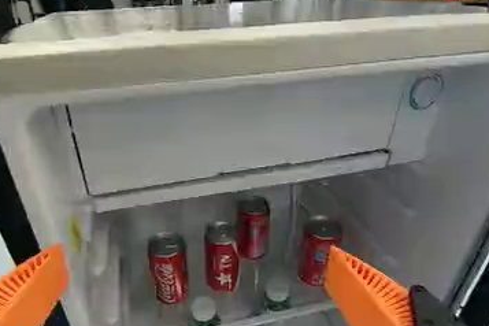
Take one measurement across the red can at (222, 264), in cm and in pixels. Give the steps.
Actual size ≈ 11.3 cm
Endpoints: (222, 221), (222, 291)
Apparent size = 291 - 221 = 70 px
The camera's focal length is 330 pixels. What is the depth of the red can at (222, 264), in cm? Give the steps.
Distance = focal length × actual size / apparent size = 330 × 11.3 / 70 = 53.3 cm
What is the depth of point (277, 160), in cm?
34.5
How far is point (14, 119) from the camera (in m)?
0.19
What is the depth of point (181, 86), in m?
0.20
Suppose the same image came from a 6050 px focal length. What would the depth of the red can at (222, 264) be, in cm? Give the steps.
Distance = focal length × actual size / apparent size = 6050 × 11.3 / 70 = 976.6 cm
